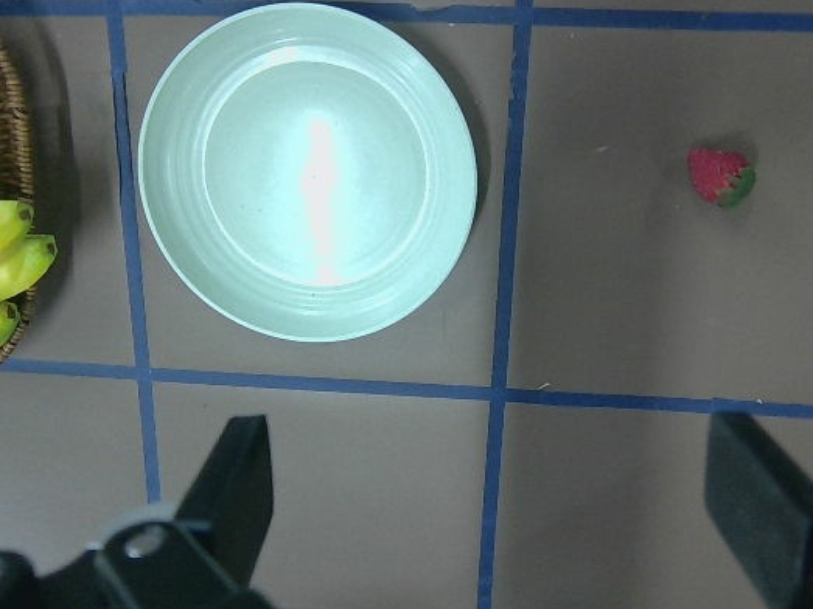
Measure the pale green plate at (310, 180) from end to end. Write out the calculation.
Physical size ≈ 19.7 cm
Endpoints: (307, 3), (307, 341)
Size in pixels = 341 − 3 = 338 px
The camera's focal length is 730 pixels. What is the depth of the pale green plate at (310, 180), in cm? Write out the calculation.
Depth = focal length × physical size / size in pixels = 730 × 19.7 / 338 = 42.5 cm
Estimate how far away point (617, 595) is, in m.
0.51
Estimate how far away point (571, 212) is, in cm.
43.8
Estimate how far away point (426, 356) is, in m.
0.47
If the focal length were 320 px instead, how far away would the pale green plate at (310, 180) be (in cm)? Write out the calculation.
Depth = focal length × physical size / size in pixels = 320 × 19.7 / 338 = 18.7 cm
